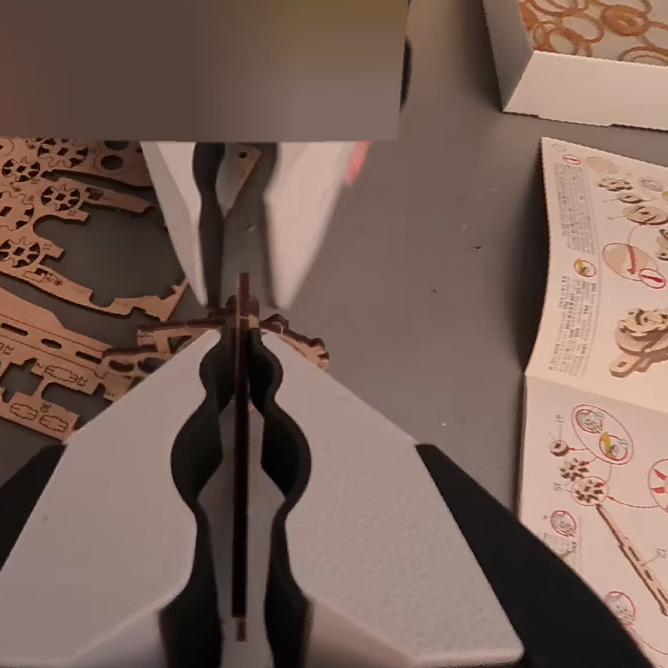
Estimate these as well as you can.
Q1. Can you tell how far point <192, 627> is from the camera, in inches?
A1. 2.7 inches.

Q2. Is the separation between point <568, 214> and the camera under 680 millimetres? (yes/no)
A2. Yes.

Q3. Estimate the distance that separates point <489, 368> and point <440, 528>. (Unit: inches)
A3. 6.5 inches.

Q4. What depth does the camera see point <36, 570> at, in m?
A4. 0.067 metres.

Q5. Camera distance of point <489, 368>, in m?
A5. 0.239 metres.

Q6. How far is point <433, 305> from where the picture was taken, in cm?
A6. 25.2 centimetres.

